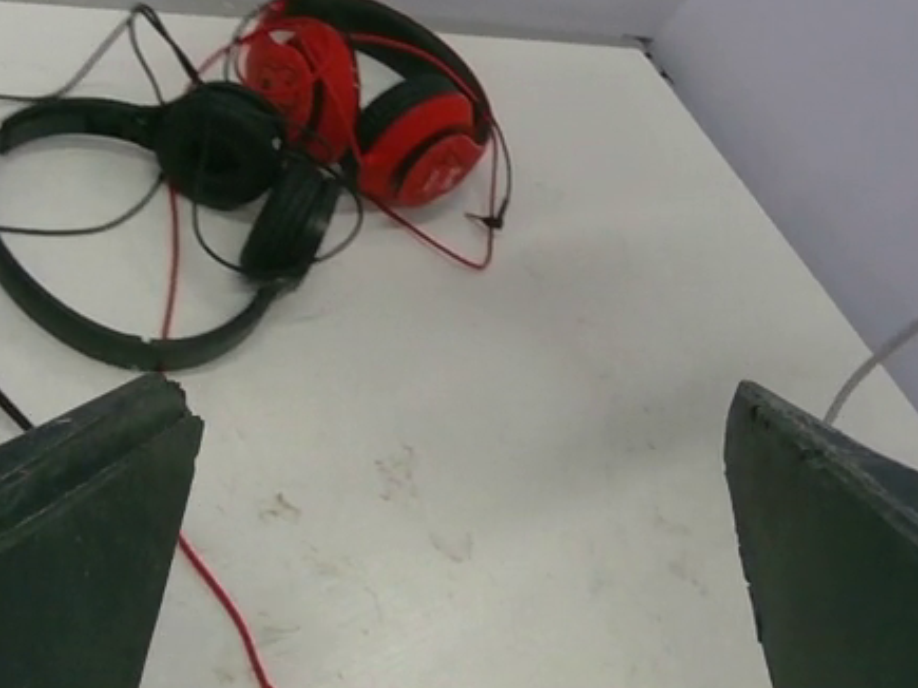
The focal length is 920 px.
Prompt: Along the horizontal axis of the image, is the black headphones @ x=209, y=138 left or right of the red headphones @ x=410, y=142?
Response: left

Prompt: Is the black headphones @ x=209, y=138 wider than 9 centimeters in width? (Y/N)
Response: Y

